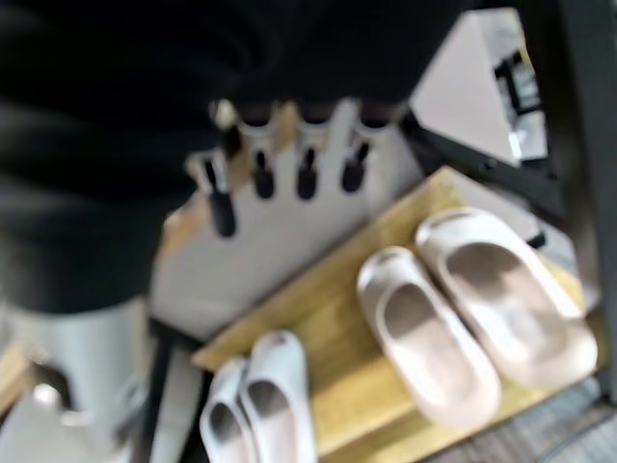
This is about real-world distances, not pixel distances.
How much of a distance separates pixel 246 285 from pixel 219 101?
56.3cm

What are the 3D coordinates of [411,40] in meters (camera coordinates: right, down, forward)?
(0.029, -0.051, 0.075)

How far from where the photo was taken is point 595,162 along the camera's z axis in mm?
168

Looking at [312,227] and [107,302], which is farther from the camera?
[312,227]

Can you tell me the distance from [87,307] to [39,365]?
0.034 metres

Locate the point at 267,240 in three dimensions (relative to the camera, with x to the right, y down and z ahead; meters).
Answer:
(-0.052, -0.011, 0.566)

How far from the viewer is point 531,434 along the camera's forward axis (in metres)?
0.515

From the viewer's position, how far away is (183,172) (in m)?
0.069

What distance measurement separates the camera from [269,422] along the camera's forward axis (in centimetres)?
46.5

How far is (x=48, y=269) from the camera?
0.066 metres

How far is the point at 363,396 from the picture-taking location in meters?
0.417

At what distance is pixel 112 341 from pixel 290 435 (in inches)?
16.61

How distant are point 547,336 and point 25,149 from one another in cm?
40.9

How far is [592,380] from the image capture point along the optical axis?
0.508 meters

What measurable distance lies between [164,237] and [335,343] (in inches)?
18.28

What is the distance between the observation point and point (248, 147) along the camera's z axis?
0.466 feet

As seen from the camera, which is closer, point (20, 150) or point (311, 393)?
point (20, 150)

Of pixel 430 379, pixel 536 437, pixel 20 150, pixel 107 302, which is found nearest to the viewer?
pixel 20 150

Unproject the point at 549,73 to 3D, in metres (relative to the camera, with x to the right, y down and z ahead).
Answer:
(0.124, -0.084, 0.147)

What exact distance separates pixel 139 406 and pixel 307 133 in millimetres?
134

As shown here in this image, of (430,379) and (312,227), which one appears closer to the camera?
(430,379)

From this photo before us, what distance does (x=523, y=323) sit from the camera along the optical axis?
328mm

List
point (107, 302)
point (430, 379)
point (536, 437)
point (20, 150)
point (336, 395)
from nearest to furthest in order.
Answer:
point (20, 150) < point (107, 302) < point (430, 379) < point (336, 395) < point (536, 437)
